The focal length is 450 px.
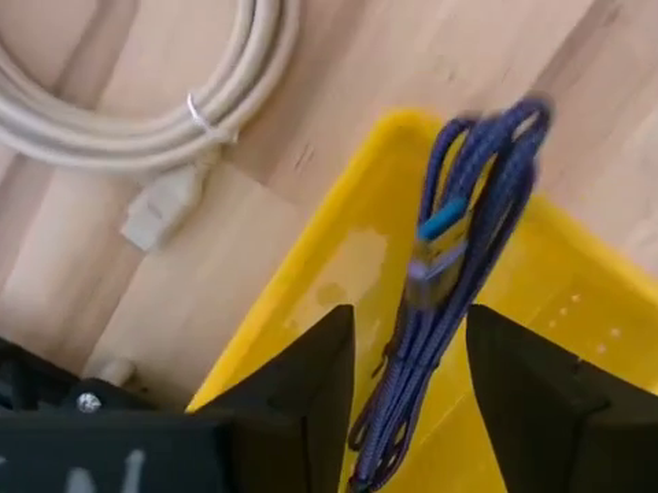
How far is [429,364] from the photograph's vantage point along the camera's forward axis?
0.352 feet

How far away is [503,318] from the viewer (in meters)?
0.092

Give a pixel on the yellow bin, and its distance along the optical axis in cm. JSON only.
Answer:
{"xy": [590, 308], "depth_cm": 15.7}

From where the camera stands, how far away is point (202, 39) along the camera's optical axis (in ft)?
0.556

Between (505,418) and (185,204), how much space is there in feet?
0.492

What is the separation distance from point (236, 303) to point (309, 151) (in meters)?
0.075

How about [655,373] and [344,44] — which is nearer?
[655,373]

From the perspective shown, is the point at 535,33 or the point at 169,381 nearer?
the point at 535,33

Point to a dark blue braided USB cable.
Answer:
(491, 228)

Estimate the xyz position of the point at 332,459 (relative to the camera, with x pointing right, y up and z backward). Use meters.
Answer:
(0.001, -0.039, -0.080)

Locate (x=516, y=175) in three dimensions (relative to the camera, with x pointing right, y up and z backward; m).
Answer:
(0.038, 0.014, -0.087)

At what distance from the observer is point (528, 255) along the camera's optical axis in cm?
17.6

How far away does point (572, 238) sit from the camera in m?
0.109

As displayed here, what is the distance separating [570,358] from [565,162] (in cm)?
12.5

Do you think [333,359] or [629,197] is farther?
[629,197]

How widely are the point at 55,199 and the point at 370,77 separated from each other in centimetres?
13.9

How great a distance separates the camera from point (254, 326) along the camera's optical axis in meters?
0.127

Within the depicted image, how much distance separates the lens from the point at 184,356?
0.702 feet

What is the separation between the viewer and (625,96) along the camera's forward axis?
0.161 meters
